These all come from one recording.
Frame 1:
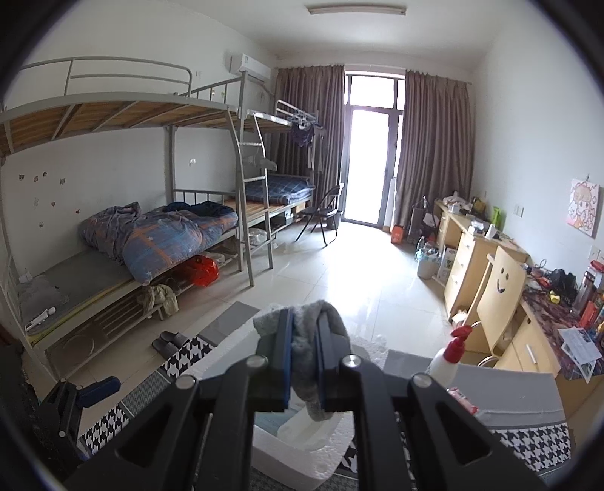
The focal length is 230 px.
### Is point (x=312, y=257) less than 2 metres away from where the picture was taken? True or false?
false

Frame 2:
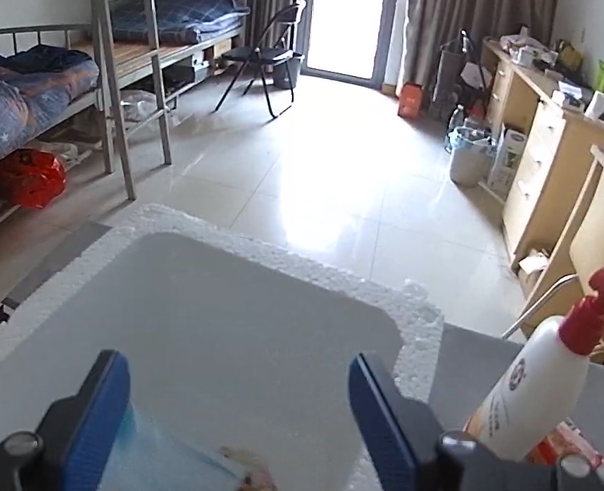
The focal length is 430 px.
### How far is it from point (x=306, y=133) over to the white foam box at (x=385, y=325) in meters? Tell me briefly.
Roughly 2.5 metres.

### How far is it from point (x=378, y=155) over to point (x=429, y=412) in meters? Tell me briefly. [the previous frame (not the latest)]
I get 3.8 metres.

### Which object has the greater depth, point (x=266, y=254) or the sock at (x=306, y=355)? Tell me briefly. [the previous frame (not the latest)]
That's point (x=266, y=254).

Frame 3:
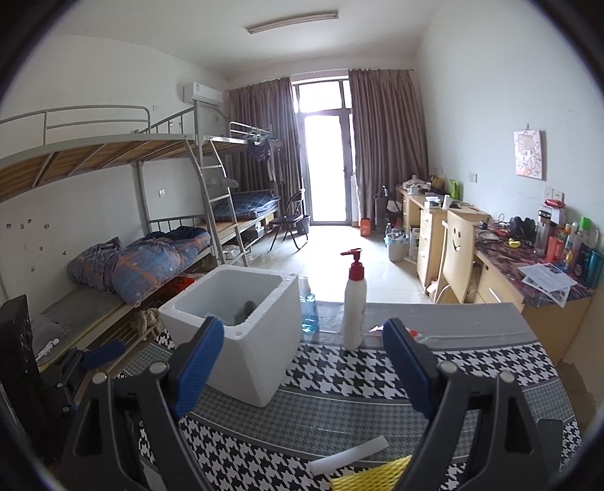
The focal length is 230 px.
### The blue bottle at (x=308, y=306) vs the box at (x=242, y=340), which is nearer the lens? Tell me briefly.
The box is closest.

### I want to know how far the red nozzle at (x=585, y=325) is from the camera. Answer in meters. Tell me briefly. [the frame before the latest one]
Its depth is about 0.2 metres.

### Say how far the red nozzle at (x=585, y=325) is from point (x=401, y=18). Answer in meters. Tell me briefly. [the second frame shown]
Around 3.6 metres.

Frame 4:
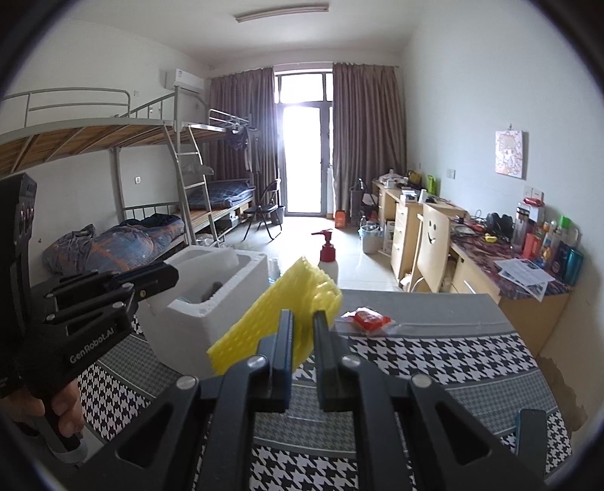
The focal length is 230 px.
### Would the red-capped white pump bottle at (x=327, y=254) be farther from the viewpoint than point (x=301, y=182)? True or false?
false

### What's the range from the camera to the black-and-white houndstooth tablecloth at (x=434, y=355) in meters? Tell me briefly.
It's roughly 0.3 metres from the lens.

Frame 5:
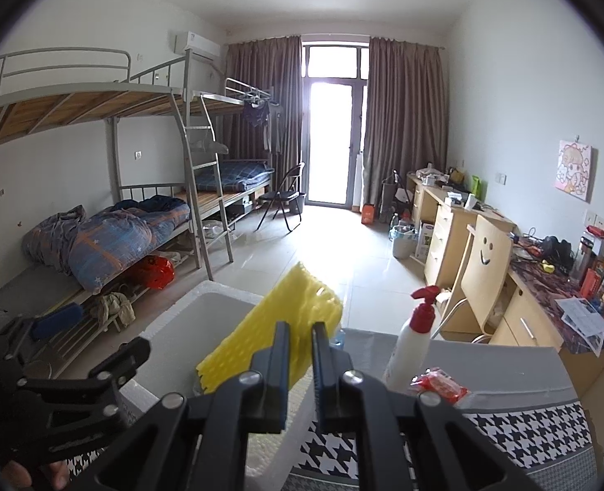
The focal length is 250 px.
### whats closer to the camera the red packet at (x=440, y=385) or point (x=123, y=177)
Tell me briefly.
The nearer one is the red packet at (x=440, y=385).

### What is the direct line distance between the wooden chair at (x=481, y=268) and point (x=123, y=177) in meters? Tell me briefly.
Approximately 3.0 metres.

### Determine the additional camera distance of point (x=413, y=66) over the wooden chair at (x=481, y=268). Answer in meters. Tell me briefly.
Roughly 1.7 metres farther from the camera.

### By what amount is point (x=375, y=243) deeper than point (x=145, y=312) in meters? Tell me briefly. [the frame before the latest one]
Point (x=375, y=243) sits 2.3 metres further back.

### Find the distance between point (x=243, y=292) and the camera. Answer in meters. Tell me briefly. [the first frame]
1.9 metres or so.

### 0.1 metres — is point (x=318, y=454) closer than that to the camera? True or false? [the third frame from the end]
false

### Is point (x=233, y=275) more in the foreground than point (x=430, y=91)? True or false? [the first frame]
true

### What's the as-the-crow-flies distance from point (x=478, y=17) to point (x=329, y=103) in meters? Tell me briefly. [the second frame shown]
About 1.4 metres apart.

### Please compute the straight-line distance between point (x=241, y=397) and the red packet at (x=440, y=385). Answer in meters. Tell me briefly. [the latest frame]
Looks like 0.4 metres.

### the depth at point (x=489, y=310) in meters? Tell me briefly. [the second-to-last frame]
I'd say 0.4 metres.

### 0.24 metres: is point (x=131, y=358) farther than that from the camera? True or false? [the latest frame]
false

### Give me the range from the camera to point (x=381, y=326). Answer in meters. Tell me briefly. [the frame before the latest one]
Around 0.4 metres.

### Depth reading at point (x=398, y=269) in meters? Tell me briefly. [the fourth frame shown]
1.9 metres or so.

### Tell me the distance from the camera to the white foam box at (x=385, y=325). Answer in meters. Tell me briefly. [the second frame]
About 0.2 metres.

